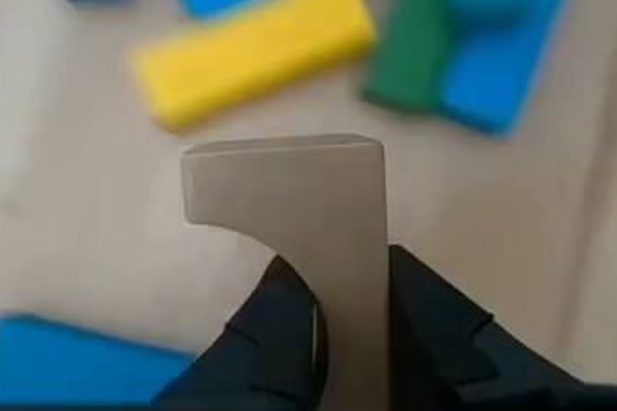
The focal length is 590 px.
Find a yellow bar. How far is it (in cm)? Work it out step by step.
Location: (304, 29)
Edge pixels: (144, 93), (363, 3)
Size in pixels = sqrt((363 - 144)^2 + (93 - 3)^2) = 237 px
Real size: about 7.4 cm
Distance = focal length * real size / size in pixels = 590 * 7.4 / 237 = 18.4 cm
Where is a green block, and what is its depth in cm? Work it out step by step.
Location: (413, 53)
Edge pixels: (394, 12), (453, 30)
Size in pixels = sqrt((453 - 394)^2 + (30 - 12)^2) = 62 px
Real size: about 1.9 cm
Distance = focal length * real size / size in pixels = 590 * 1.9 / 62 = 18.1 cm
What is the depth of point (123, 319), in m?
0.191
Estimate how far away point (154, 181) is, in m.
0.195
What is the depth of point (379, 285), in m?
0.088
